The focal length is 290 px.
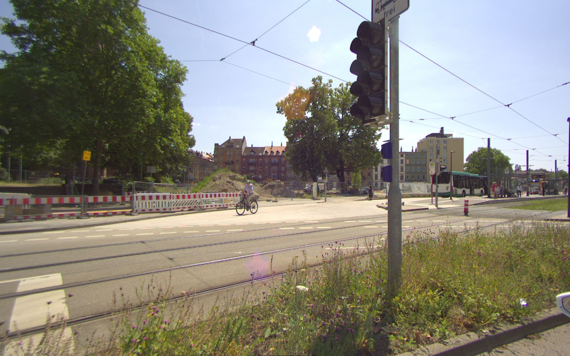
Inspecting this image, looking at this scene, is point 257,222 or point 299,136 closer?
point 257,222

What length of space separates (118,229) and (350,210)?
11.5 m

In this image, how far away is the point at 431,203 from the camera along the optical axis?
71.9ft

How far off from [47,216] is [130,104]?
50.7ft

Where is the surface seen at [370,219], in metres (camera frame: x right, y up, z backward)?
(3.61, -1.62, -12.60)

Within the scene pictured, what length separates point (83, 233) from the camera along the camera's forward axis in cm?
935

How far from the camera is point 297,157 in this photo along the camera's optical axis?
5244 cm

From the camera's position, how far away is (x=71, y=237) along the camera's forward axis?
8.22 metres

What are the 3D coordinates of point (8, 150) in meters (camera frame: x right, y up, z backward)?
(-27.70, 2.85, -29.03)

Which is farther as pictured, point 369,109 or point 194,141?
point 194,141

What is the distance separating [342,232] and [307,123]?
147 feet

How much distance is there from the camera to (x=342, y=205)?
69.8 feet

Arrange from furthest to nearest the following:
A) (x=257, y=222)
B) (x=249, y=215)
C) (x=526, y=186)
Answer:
(x=526, y=186) > (x=249, y=215) > (x=257, y=222)

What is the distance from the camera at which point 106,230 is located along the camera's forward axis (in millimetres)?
9853

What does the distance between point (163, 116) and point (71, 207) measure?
12.2 meters

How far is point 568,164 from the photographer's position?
1640 centimetres

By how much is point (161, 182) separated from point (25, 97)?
53.9 metres

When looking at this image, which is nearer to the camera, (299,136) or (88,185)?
(88,185)

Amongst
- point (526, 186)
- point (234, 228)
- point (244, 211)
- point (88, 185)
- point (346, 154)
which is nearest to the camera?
point (234, 228)

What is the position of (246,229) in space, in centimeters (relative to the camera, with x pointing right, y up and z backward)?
(-135, -155, -962)

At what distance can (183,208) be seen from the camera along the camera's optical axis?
19.8 meters

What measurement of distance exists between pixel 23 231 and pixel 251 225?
7470 millimetres

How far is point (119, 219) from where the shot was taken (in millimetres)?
12669
